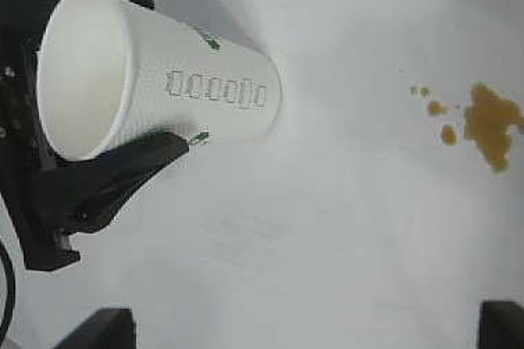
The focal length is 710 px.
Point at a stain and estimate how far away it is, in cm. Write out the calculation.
Pixel: (489, 117)
Opposite edges: (486, 161), (515, 103)
Apparent size = √((515 − 486)² + (161 − 103)²) = 65 px
True size ≈ 2.7 cm
Distance from the camera = focal length × true size ÷ apparent size = 710 × 2.7 ÷ 65 = 29.5 cm
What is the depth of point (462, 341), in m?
0.33
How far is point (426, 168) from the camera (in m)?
0.34
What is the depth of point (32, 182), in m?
0.33
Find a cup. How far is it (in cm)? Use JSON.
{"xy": [209, 89], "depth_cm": 33.6}
